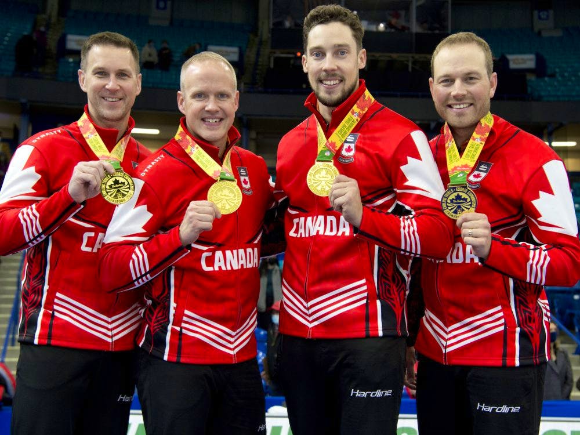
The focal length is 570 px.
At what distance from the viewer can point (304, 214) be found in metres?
2.39

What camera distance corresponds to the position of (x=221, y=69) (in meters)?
2.51

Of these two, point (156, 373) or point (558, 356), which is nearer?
point (156, 373)

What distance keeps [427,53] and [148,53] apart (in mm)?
7527

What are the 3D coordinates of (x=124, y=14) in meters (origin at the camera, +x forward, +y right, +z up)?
(17.92, -5.21, 6.41)

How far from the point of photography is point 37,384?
2.43 meters

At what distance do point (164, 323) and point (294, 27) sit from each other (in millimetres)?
14833

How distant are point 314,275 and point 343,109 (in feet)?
2.33

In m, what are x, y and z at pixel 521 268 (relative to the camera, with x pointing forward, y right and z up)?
(2.18, 0.89, -0.19)

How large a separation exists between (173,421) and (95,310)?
2.09 feet

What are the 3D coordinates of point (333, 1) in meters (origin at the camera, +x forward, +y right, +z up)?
(15.74, 1.21, 5.99)

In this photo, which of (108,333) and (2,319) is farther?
(2,319)

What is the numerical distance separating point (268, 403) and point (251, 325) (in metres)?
2.00

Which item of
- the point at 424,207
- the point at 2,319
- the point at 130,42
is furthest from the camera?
the point at 2,319

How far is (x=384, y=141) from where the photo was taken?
2.34 metres

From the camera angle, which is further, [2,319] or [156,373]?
[2,319]

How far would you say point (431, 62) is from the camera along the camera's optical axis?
261 centimetres

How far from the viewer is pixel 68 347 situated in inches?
97.5

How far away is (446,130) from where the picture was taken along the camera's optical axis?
2475mm

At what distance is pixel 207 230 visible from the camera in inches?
87.6

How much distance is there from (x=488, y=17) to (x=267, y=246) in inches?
742

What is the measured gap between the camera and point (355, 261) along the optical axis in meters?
2.26

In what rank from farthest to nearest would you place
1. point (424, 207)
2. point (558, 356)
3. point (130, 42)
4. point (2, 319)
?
point (2, 319), point (558, 356), point (130, 42), point (424, 207)
